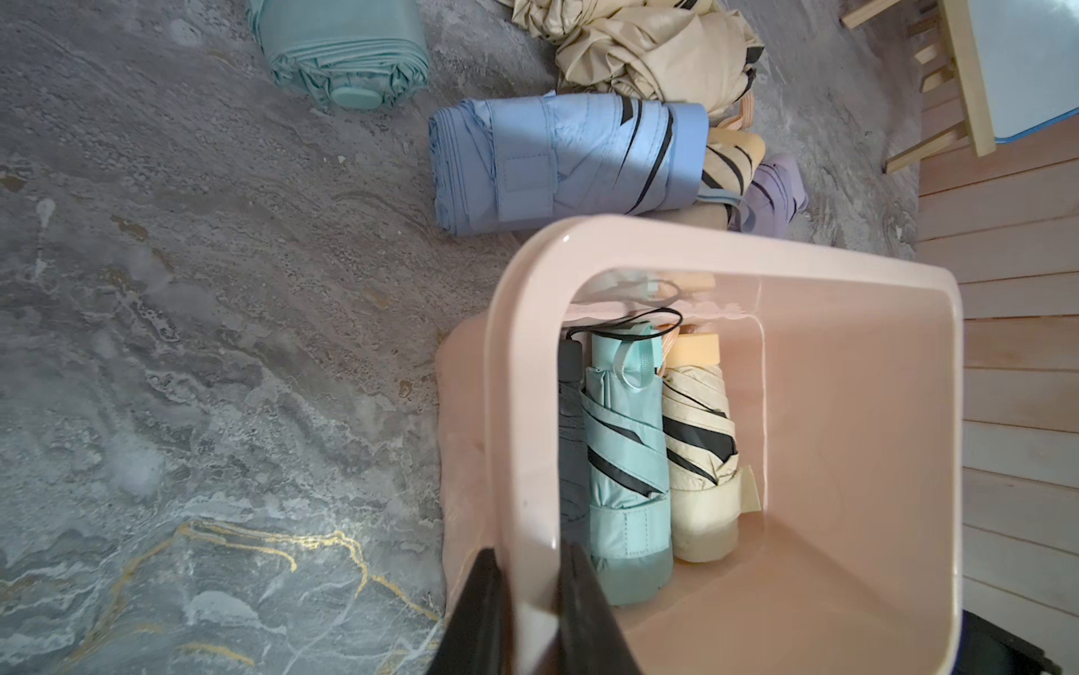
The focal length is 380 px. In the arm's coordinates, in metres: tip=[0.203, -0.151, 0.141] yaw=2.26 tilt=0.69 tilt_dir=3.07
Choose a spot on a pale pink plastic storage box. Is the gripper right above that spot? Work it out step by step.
Pale pink plastic storage box: at (758, 251)
Going straight down, the gripper lands at: (413, 447)
Gap right in the picture ~ 0.067 m
Gap up in the picture ~ 0.077 m
Picture right, in the arm's axes = (cos(yaw), sin(yaw)) = (cos(2.26), sin(2.26)) = (-0.636, 0.772)
Picture up, in the arm's axes = (-sin(yaw), cos(yaw)) = (-0.772, -0.636)
Move = gap right * picture right + gap up * picture up = 0.067 * (-0.636, 0.772) + 0.077 * (-0.772, -0.636) = (-0.102, 0.003) m
Target = tip + move = (0.203, -0.151) + (-0.102, 0.003) = (0.101, -0.148) m
Length of the move = sqrt((-0.102)**2 + 0.003**2) = 0.102 m
Lined up (within 0.02 m)? 0.102 >= 0.02, so no
